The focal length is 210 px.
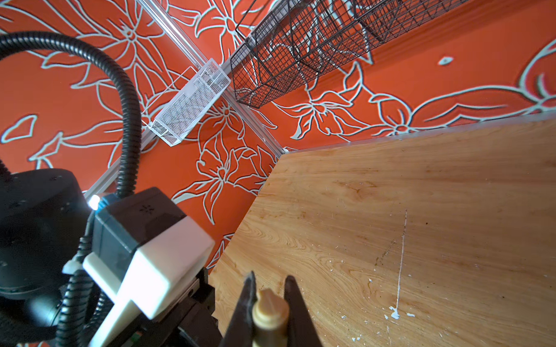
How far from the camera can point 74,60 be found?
21.13 inches

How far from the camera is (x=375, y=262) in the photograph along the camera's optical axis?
386mm

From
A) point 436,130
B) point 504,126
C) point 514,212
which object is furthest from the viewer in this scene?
point 436,130

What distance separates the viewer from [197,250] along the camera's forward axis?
97 mm

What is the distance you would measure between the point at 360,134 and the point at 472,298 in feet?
1.437

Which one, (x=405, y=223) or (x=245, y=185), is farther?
(x=245, y=185)

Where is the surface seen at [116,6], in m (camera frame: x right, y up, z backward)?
(-0.490, 0.473, -0.594)

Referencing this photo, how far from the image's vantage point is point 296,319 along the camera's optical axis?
0.069m

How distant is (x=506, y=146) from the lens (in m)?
0.364

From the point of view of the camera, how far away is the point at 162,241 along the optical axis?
9.0 centimetres

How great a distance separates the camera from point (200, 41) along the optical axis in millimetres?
676

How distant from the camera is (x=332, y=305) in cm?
38.7

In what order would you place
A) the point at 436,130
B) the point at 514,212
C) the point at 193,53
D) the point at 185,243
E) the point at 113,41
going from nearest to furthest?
the point at 185,243
the point at 514,212
the point at 436,130
the point at 113,41
the point at 193,53

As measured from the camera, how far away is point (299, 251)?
0.516m

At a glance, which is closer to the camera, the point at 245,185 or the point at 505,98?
the point at 505,98

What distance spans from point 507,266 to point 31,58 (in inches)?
39.94

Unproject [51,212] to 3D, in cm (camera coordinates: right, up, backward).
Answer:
(-14.1, -2.3, -12.2)

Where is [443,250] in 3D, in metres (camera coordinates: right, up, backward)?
(0.257, -0.113, -0.332)

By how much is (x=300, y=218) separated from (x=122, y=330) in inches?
19.49

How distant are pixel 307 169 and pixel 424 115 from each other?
0.348m

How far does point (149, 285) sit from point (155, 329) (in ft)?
0.221

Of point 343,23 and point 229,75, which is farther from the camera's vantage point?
point 229,75

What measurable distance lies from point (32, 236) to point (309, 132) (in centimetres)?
70.6
